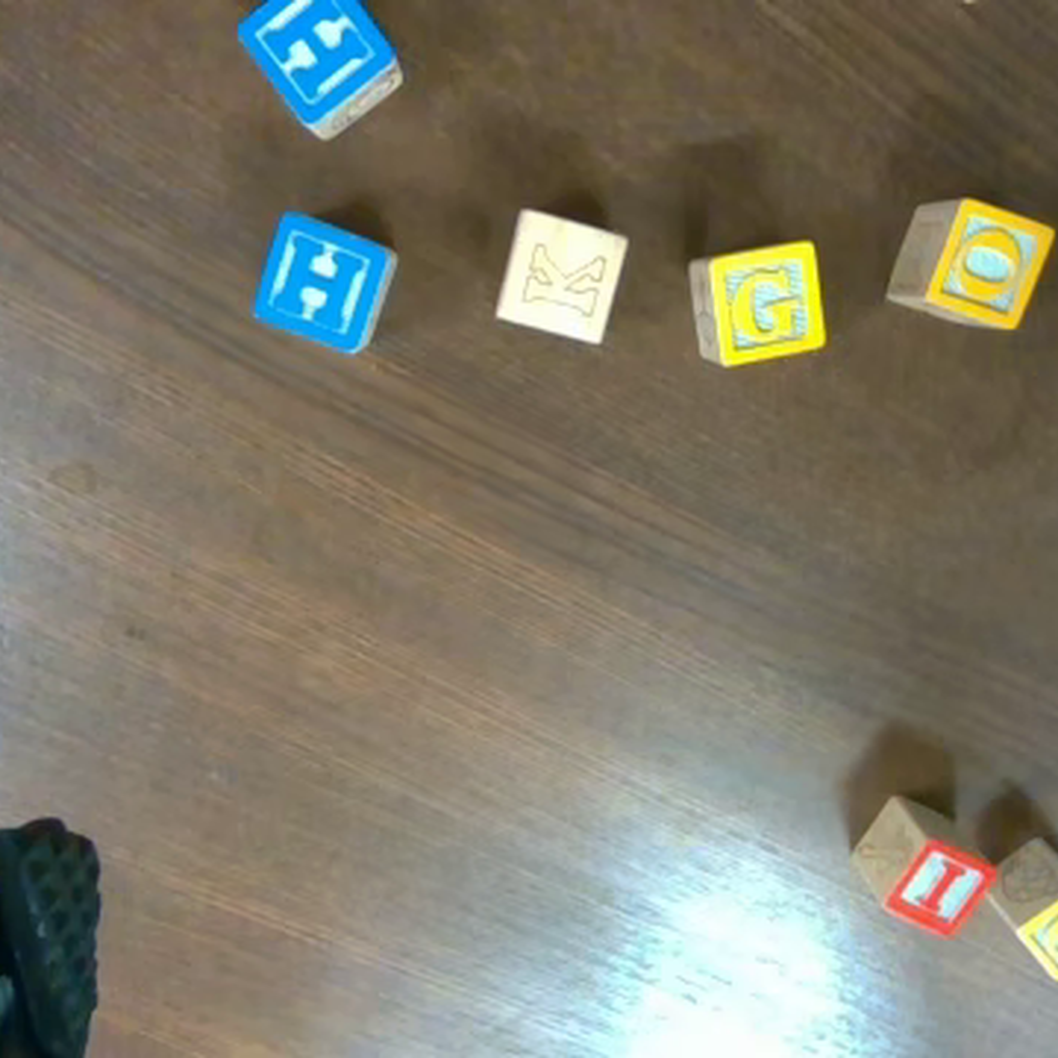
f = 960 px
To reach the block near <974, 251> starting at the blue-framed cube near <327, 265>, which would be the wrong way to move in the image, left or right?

left

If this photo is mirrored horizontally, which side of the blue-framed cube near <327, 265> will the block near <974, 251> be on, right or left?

left

